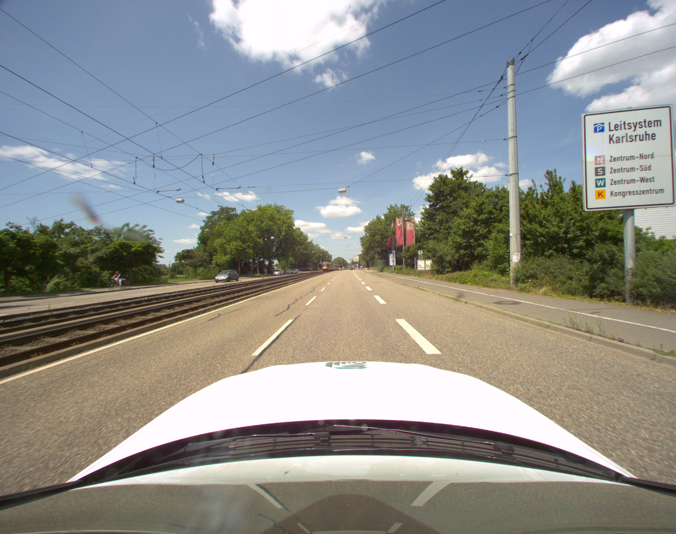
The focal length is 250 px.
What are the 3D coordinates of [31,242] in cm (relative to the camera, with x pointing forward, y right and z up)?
(1918, -2359, 171)

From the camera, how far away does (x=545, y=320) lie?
6.19 metres

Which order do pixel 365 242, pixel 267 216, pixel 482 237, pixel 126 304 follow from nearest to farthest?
1. pixel 126 304
2. pixel 482 237
3. pixel 365 242
4. pixel 267 216

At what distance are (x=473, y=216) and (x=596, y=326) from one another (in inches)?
811

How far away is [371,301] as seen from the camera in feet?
35.7

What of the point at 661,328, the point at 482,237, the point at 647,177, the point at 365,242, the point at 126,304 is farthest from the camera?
the point at 365,242

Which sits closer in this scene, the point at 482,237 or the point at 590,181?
the point at 590,181

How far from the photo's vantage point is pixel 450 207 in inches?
1284

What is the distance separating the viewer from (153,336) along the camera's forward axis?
18.6 feet

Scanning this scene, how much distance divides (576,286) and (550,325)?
5.04m

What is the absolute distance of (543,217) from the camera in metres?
16.4

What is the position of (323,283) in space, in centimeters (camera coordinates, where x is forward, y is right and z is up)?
(2306, -178, -163)

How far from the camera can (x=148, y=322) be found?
753 centimetres

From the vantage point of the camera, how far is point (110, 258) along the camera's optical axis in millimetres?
27425

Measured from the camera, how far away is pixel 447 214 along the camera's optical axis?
31.7m

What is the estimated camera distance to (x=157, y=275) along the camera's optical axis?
50033mm

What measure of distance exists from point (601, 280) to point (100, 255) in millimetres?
38174

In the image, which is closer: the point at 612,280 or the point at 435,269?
the point at 612,280

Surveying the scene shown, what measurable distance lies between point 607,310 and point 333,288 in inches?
532

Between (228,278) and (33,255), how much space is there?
16127mm

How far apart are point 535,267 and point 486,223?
43.5ft

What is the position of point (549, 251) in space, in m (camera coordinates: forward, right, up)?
(15.57, 12.76, 0.83)
